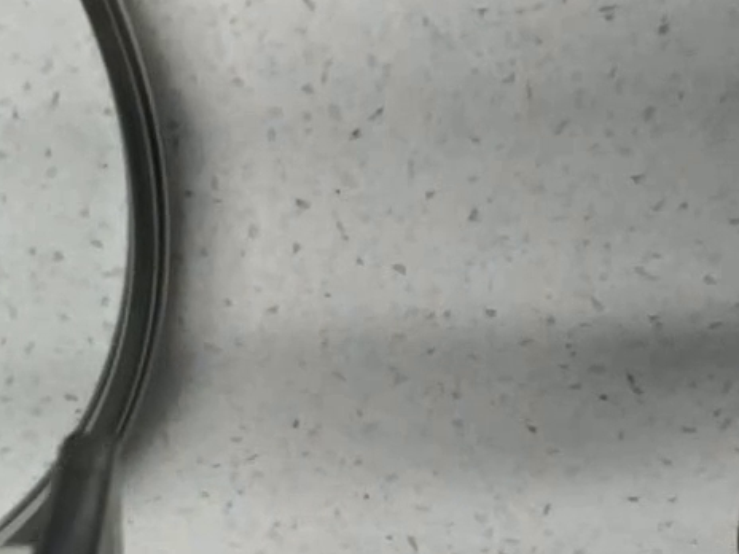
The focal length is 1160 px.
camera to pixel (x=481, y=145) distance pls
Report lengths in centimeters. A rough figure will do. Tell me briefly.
26 cm.
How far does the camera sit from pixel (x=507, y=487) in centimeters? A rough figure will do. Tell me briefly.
I'd say 30 cm.
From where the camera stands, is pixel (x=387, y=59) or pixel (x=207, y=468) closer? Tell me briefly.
That would be pixel (x=387, y=59).
